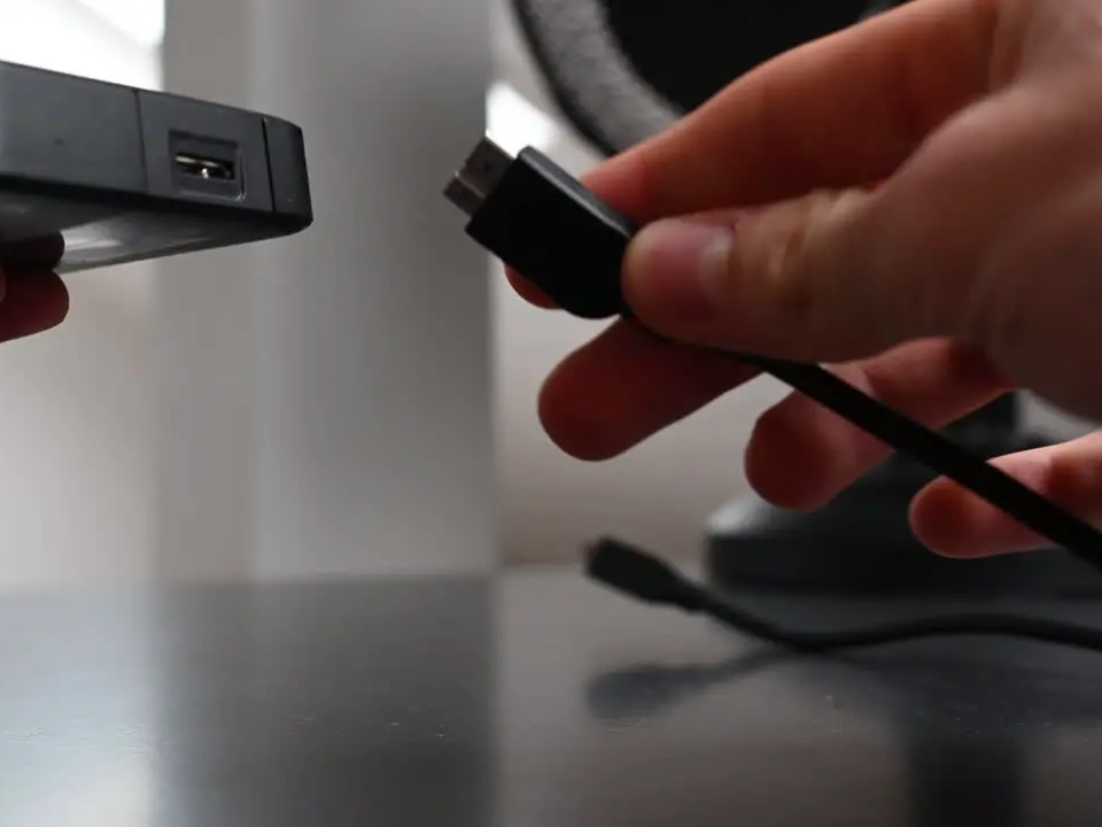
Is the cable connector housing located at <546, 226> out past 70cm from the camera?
no
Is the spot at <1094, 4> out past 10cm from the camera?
yes
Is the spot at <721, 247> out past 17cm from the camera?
yes
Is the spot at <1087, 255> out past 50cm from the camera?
no
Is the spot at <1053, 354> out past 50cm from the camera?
no
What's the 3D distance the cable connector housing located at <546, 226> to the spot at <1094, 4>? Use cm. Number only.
9.2
